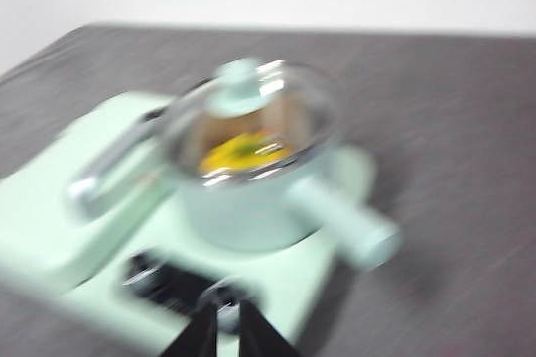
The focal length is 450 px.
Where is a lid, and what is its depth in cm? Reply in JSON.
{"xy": [259, 119], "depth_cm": 36.9}
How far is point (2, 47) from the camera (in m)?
1.261
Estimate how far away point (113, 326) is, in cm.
38.1
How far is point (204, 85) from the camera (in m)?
0.413
